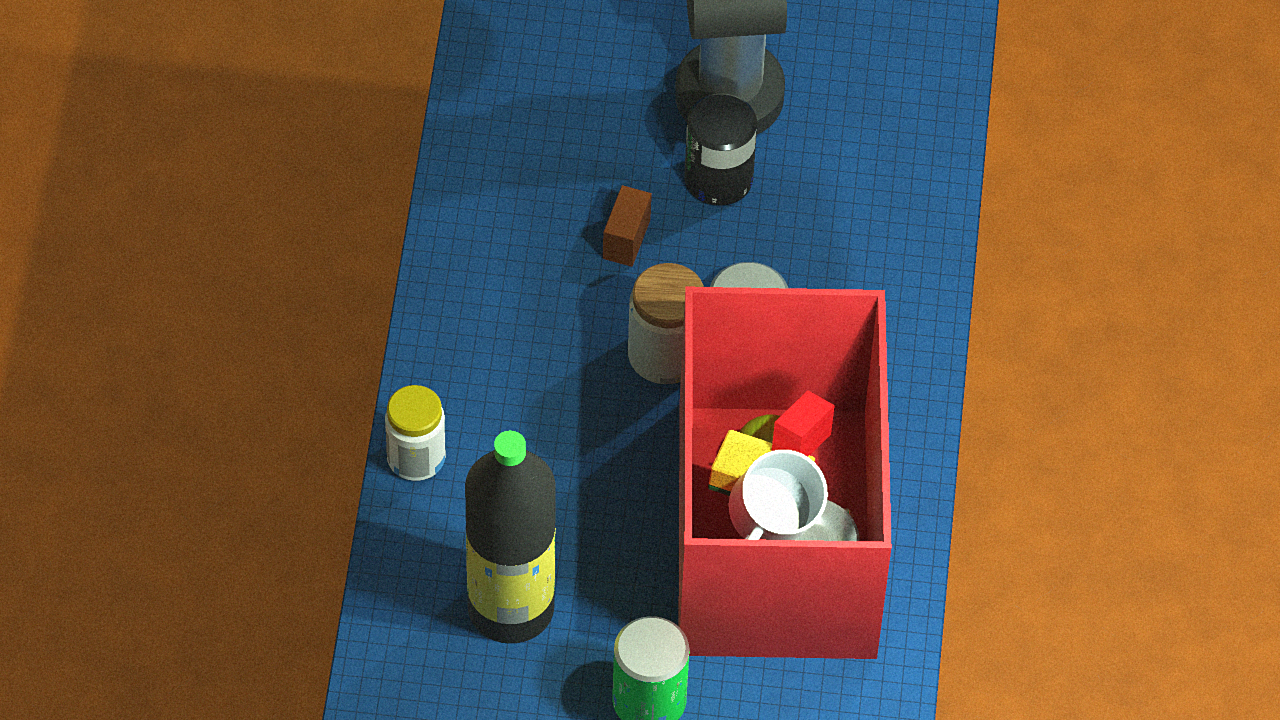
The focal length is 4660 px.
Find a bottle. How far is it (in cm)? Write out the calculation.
Pixel: (510, 542)
Opposite edges: (466, 537), (554, 537)
Size in the image = 554 - 466 = 88 px
Actual size ≈ 8.6 cm
Distance = focal length * actual size / size in the image = 4660 * 8.6 / 88 = 455.4 cm
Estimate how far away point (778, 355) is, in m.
4.758
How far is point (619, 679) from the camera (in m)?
4.580
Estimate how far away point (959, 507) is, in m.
5.695
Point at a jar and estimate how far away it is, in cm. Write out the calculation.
Pixel: (659, 321)
Opposite edges: (629, 314), (682, 327)
Size in the image = sqrt((682 - 629)^2 + (327 - 314)^2) = 55 px
Actual size ≈ 5.9 cm
Distance = focal length * actual size / size in the image = 4660 * 5.9 / 55 = 499.9 cm
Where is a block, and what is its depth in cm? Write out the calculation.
Pixel: (627, 226)
Opposite edges: (613, 261), (640, 190)
Size in the image = sqrt((640 - 613)^2 + (261 - 190)^2) = 76 px
Actual size ≈ 8.0 cm
Distance = focal length * actual size / size in the image = 4660 * 8.0 / 76 = 490.5 cm
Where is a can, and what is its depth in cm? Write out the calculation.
Pixel: (650, 670)
Opposite edges: (613, 667), (687, 669)
Size in the image = sqrt((687 - 613)^2 + (669 - 667)^2) = 74 px
Actual size ≈ 7.2 cm
Distance = focal length * actual size / size in the image = 4660 * 7.2 / 74 = 453.4 cm
